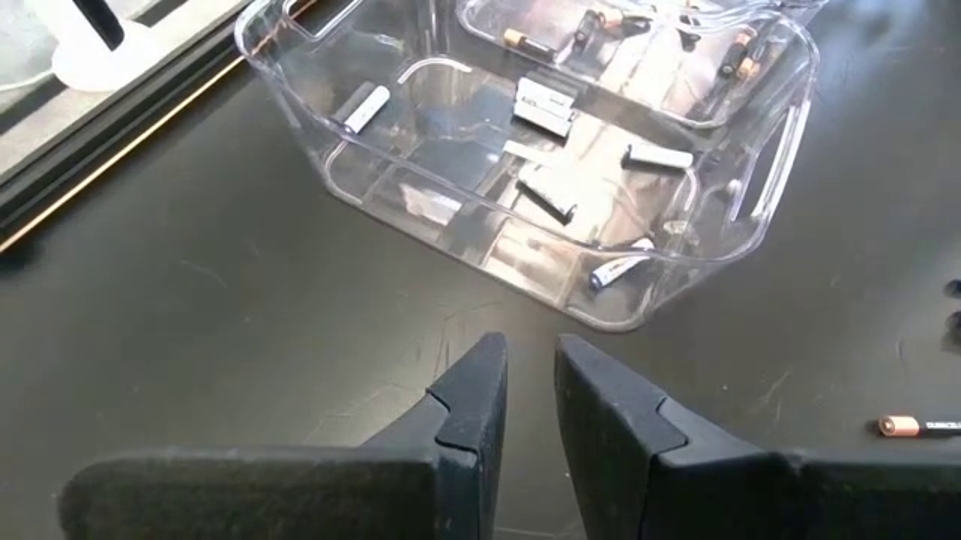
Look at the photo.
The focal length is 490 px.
Suppose the left side of the image were blacked out. Would the dark copper-tipped battery at (898, 426) be hidden? no
Which image direction, right or left, takes a centred tool away from the dark copper-tipped battery at (898, 426)? left
If the aim is to nudge the white battery at (371, 105) so it ends up nearer the silvery-white battery at (641, 152), should the gripper contact the white battery at (371, 105) on its left or right side from the camera's perspective? left
Sorting the silvery-white battery at (641, 152) and the white battery at (371, 105) by pixel x in descending order, which comes first, the white battery at (371, 105) or the silvery-white battery at (641, 152)? the silvery-white battery
If paint floods the photo upward from the bottom, does the dark copper-tipped battery at (898, 426) stay clear of it longer than the white battery at (371, 105)? no
